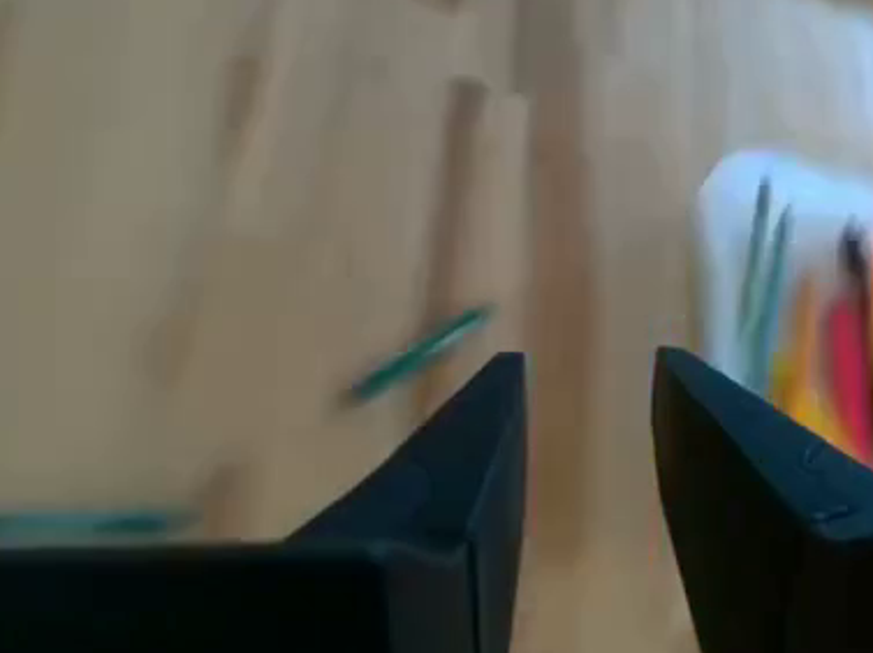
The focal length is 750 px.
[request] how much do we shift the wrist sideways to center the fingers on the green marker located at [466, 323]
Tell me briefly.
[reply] Probably 3.3 cm left.
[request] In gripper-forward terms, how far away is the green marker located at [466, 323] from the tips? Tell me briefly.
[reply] The green marker located at [466, 323]: 20.5 cm.
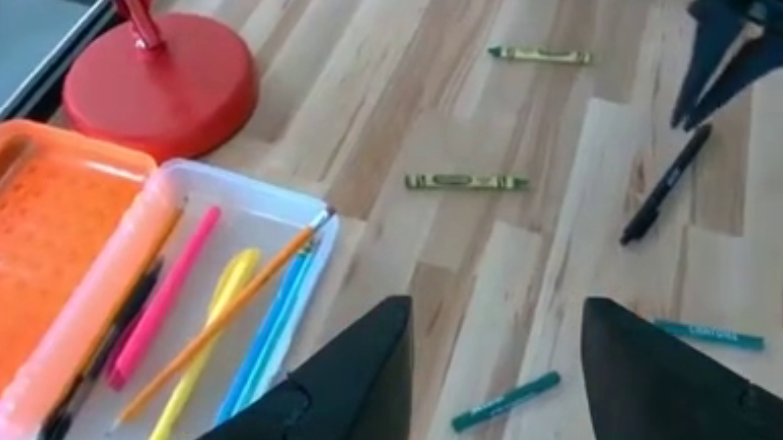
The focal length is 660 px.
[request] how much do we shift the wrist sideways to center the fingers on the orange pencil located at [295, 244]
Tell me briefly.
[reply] Probably 11.4 cm left.
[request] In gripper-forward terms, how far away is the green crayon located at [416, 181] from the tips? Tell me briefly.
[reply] The green crayon located at [416, 181]: 37.9 cm.
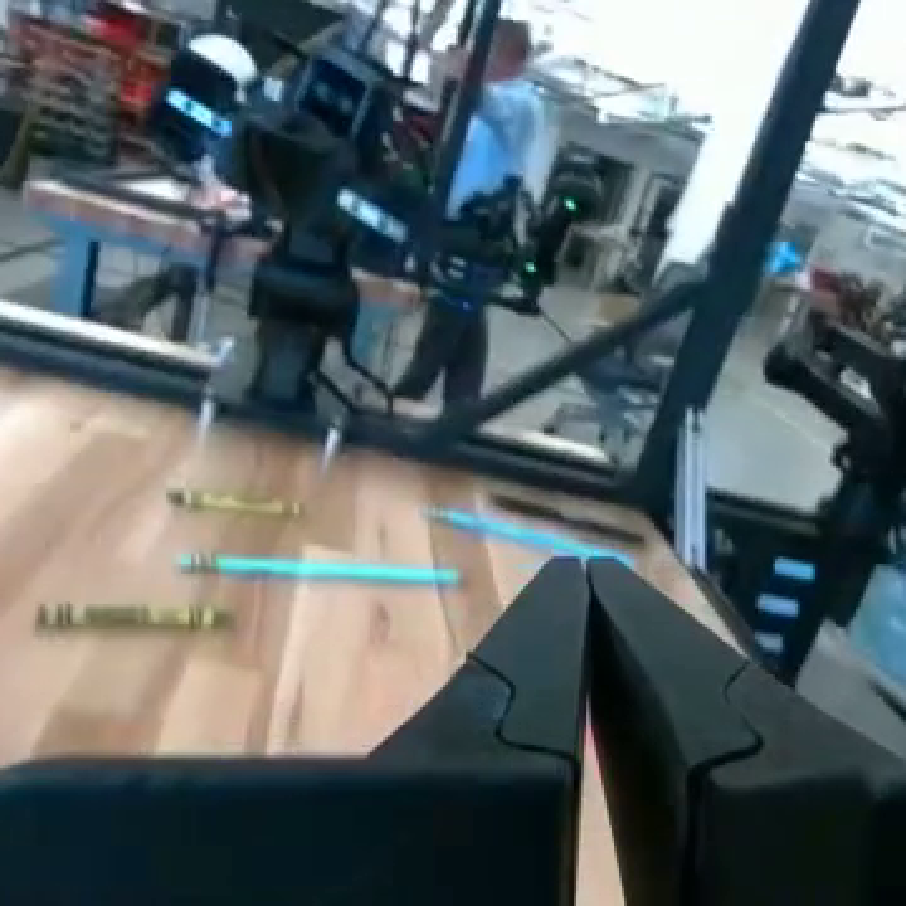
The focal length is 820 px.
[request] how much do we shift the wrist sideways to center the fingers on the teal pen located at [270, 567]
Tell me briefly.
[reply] Probably 16.4 cm left.
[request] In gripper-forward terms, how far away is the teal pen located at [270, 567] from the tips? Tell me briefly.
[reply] The teal pen located at [270, 567]: 35.0 cm.
